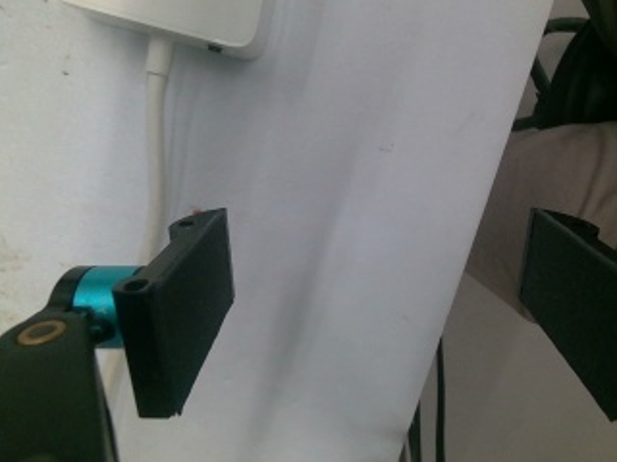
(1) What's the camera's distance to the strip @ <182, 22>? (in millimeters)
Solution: About 175 millimeters.
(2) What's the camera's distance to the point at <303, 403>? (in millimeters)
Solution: About 250 millimeters.
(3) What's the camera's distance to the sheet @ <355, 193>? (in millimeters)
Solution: About 220 millimeters.
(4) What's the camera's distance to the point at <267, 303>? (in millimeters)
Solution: About 236 millimeters.
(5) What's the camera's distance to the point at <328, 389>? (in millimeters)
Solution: About 248 millimeters.
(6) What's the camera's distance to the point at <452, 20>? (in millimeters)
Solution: About 199 millimeters.
